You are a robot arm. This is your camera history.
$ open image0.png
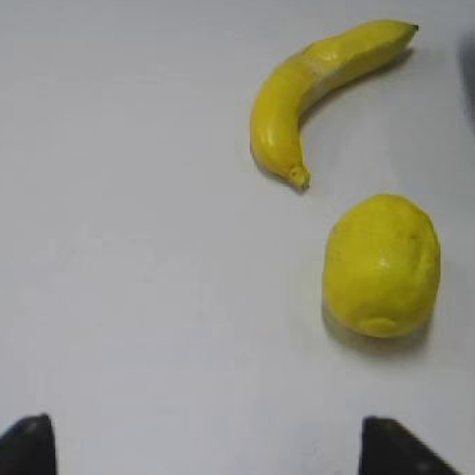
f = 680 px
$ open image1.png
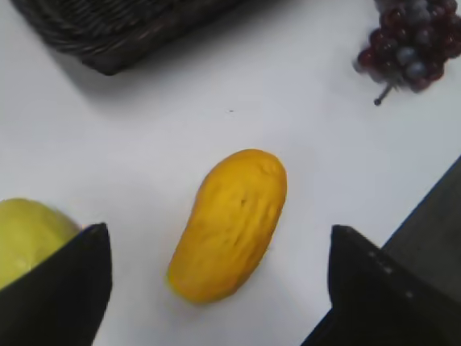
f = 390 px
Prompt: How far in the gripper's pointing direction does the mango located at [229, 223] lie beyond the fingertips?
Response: Measured along the approach axis, the fingertips are short of the mango located at [229, 223] by 4.6 inches.

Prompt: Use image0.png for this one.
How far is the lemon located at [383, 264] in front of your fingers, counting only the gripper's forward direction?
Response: The gripper's remaining advance to be level with the lemon located at [383, 264] is 9.7 inches.

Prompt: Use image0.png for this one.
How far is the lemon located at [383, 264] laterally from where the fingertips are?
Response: Seen from the wrist camera, the lemon located at [383, 264] is offset from the fingertips by 3.9 inches to the right.

